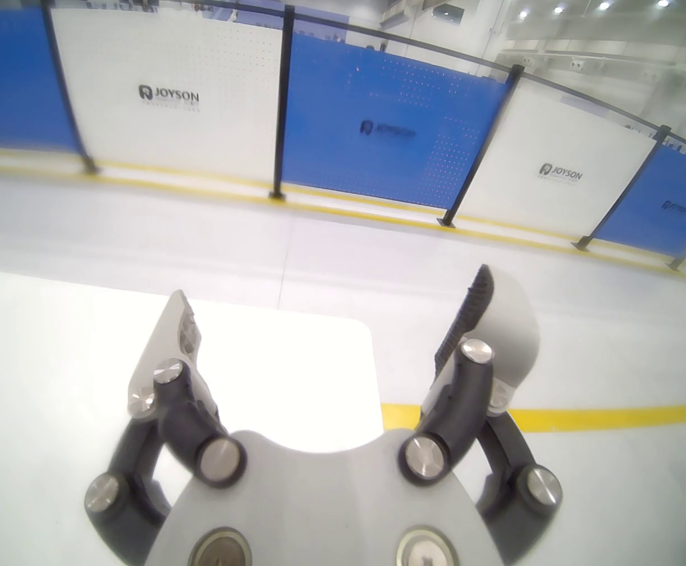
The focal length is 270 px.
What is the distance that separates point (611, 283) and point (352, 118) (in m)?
2.40

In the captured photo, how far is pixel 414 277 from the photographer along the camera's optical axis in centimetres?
168.7

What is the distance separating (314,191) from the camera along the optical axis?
2.13 metres

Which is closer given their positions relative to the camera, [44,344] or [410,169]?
[44,344]

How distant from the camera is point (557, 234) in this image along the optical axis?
8.384ft

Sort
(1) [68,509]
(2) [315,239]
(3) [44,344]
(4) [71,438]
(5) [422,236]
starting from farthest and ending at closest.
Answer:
(5) [422,236], (2) [315,239], (3) [44,344], (4) [71,438], (1) [68,509]

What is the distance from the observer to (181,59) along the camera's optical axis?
59.51 inches

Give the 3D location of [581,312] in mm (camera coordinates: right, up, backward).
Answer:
(1578, -196, -1776)

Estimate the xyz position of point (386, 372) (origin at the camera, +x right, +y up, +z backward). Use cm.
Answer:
(18.5, -38.6, -118.1)

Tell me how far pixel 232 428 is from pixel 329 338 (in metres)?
0.20

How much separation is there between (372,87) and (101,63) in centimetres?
174.0

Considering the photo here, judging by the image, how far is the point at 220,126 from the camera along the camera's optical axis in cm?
178.6

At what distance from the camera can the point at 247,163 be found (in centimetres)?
197.5

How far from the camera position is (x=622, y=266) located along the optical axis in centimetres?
236.5

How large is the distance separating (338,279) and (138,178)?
67.00 inches

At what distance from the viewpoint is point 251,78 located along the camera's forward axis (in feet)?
5.29

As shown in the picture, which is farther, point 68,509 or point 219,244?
point 219,244

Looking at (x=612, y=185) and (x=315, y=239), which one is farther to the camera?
(x=612, y=185)

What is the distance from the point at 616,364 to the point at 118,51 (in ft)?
11.56

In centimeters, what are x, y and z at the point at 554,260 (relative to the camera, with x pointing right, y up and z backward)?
(172.5, 18.1, -219.4)

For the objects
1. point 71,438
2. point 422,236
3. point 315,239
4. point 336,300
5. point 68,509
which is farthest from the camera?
point 422,236

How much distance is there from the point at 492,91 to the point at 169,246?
2279 millimetres

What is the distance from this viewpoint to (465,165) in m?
2.07
